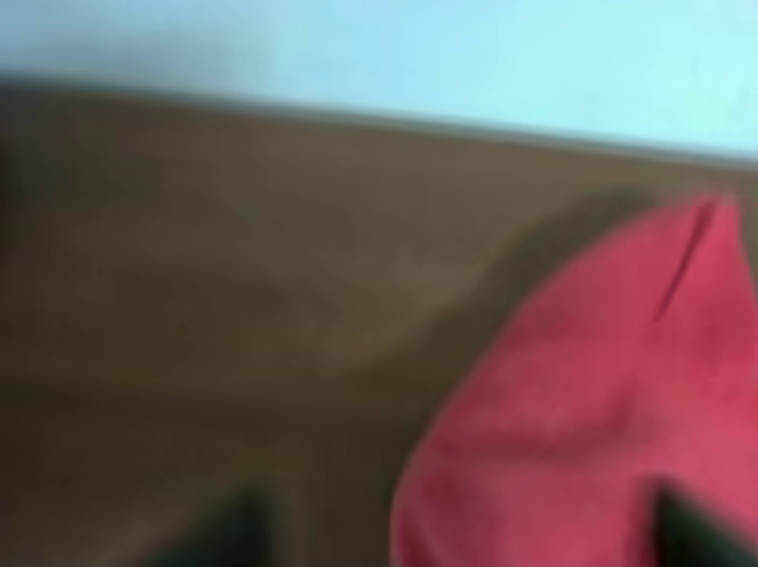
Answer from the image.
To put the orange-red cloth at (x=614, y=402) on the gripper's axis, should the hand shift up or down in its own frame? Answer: down
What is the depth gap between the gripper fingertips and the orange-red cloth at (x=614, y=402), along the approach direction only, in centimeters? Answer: 9.9 centimeters
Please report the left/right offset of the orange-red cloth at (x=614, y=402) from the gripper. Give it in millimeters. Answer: 54 millimeters right
